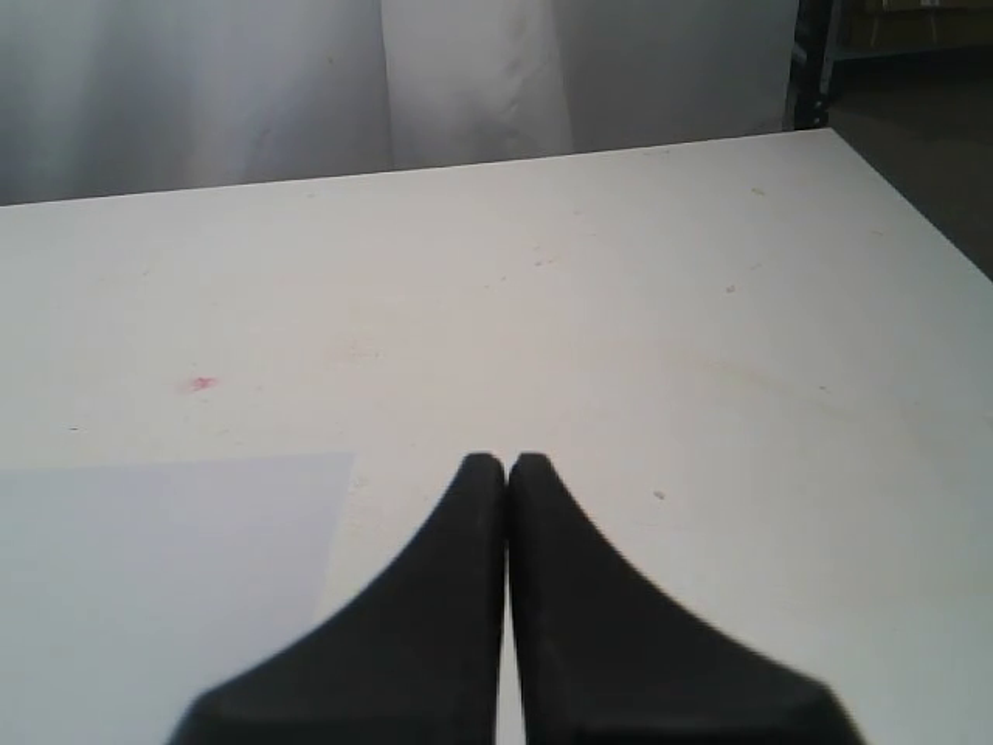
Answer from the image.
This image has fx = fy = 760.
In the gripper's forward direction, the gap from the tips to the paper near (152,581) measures 0.17 metres.
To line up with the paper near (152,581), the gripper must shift left.
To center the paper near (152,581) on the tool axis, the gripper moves 0.15 metres to the left and 0.14 metres down.
